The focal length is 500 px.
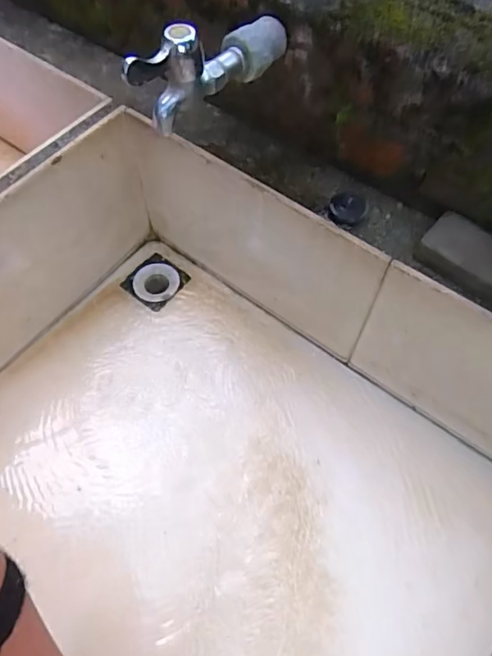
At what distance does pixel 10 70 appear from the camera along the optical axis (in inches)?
24.74

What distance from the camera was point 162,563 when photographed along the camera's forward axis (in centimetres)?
49.5

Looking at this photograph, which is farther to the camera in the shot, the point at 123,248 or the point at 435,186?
the point at 123,248

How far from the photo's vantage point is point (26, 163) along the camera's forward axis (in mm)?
489

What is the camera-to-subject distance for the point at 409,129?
0.42m

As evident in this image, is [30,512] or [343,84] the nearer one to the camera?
[343,84]

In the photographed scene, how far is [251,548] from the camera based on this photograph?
1.647 feet

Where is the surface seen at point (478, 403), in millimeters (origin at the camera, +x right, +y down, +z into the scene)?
(228, 73, 485)

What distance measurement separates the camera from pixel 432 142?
416mm

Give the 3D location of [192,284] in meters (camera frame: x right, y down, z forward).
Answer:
(-0.071, -0.058, 0.656)

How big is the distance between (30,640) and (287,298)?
40.7 cm

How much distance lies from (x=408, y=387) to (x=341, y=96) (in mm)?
304

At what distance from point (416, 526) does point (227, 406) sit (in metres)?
0.24

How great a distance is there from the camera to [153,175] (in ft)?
2.00

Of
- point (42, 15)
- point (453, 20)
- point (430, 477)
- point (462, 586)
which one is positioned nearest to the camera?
point (453, 20)

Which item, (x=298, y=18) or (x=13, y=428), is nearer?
(x=298, y=18)

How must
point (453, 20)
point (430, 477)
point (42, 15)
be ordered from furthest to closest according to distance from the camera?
point (42, 15)
point (430, 477)
point (453, 20)

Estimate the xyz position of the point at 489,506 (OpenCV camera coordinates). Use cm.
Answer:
(25.4, 18.7, 51.8)

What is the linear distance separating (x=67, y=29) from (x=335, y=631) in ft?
2.42

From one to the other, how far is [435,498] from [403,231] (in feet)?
0.93

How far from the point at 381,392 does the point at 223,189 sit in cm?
29.1

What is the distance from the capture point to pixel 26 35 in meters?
0.60

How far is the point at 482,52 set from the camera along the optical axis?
0.38m
